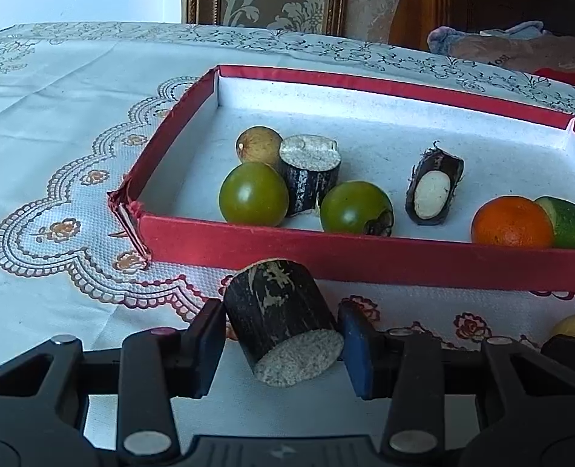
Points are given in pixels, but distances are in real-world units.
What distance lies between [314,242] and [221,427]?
0.270ft

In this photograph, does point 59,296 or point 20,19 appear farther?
point 20,19

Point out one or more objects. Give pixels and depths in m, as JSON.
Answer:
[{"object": "shallow tray", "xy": [413, 261], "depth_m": 0.192}, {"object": "green cucumber chunk", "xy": [568, 222], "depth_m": 0.210}]

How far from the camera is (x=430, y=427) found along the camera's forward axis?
2.56 inches

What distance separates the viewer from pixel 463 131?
1.138ft

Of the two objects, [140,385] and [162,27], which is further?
[162,27]

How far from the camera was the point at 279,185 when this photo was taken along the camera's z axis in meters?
0.218

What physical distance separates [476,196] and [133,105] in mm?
272

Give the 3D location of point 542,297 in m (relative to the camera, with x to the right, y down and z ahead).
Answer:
(0.131, 0.035, 0.206)

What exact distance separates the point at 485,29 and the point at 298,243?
137.2cm

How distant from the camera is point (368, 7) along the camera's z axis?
1.115 m

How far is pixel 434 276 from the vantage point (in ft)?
0.653

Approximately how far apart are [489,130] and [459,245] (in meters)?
0.209

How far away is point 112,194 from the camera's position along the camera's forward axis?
186 millimetres

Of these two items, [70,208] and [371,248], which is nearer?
[371,248]

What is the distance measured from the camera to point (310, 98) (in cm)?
34.2

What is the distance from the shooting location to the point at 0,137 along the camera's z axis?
28.9 centimetres

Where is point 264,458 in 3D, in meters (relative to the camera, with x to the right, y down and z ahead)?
(-0.003, 0.032, 0.059)
